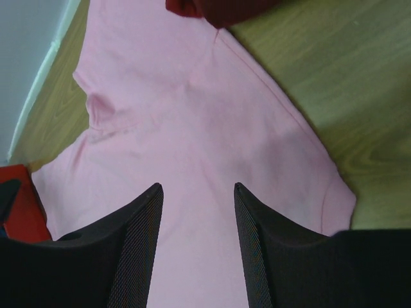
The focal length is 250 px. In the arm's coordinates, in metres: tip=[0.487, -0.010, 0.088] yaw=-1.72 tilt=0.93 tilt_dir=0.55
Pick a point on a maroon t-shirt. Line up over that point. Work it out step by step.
Maroon t-shirt: pixel (224, 10)
Where the gripper would land: (258, 164)
Offset right in the image ≈ -0.010 m
Offset up in the image ≈ 0.108 m
Image right, in the arm's axes = (cos(yaw), sin(yaw)) = (cos(-1.72), sin(-1.72)) = (-0.149, -0.989)
Image up, in the arm's axes = (-sin(yaw), cos(yaw)) = (0.989, -0.149)
Move = offset right * image right + offset up * image up = -0.010 * (-0.149, -0.989) + 0.108 * (0.989, -0.149) = (0.108, -0.006) m
Target = tip + move = (0.487, -0.010) + (0.108, -0.006) = (0.595, -0.016) m
Length of the move = sqrt(0.108^2 + (-0.006)^2) = 0.108 m
Lined up before moving (within 0.02 m)? 0.108 >= 0.02, so no
